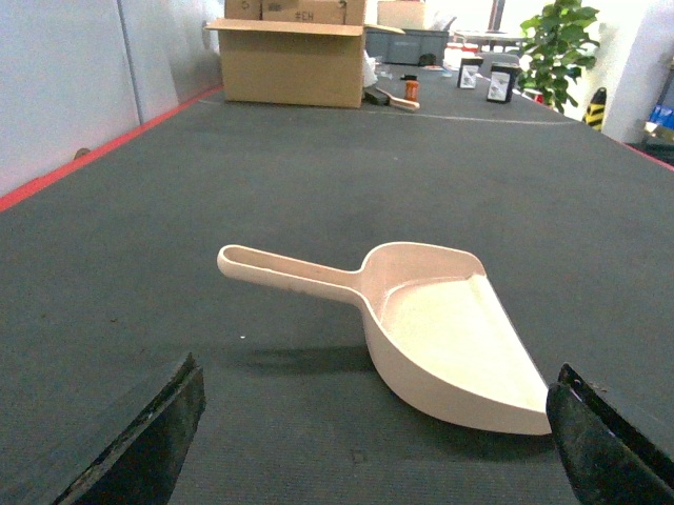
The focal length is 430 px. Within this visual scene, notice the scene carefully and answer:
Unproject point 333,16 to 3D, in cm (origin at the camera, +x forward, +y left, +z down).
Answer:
(128.5, 4.3, -74.9)

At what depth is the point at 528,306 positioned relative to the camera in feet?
1.53

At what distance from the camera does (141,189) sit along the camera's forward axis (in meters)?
0.79

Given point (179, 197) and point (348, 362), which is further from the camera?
point (179, 197)

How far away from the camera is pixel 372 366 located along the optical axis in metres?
0.38

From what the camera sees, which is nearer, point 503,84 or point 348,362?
point 348,362

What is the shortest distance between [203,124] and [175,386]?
1.29m

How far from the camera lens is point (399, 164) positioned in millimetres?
932

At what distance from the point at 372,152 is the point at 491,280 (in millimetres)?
586

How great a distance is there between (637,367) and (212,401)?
37.4cm

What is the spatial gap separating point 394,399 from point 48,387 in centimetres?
28.3

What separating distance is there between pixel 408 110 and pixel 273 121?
1.528 feet

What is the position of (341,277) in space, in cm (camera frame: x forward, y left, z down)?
(38.6, 0.5, 1.4)

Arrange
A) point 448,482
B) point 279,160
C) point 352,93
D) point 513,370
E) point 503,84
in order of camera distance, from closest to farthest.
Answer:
point 448,482
point 513,370
point 279,160
point 352,93
point 503,84

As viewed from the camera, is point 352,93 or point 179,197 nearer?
point 179,197

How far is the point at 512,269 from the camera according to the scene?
1.758ft

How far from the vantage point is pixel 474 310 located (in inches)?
18.09

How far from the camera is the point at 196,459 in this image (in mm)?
297

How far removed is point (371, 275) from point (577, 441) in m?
0.35

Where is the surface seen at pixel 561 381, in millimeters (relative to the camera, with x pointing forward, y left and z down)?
(100, -51, 28)

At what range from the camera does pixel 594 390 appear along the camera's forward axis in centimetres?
8.7

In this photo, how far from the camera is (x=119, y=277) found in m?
0.51

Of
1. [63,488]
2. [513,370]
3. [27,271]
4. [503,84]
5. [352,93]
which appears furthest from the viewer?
[503,84]
